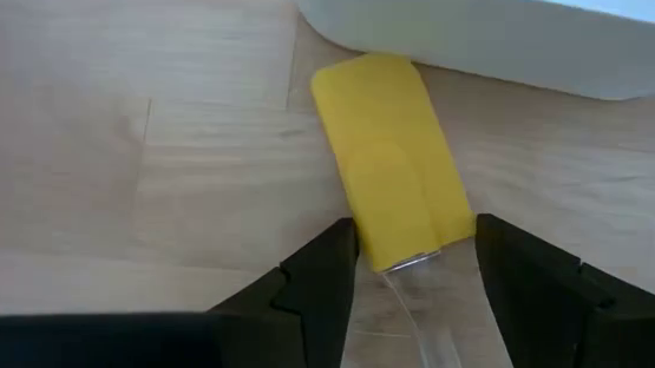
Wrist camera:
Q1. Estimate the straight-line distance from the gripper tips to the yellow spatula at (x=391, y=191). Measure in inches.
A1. 0.5 in

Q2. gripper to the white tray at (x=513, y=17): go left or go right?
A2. right

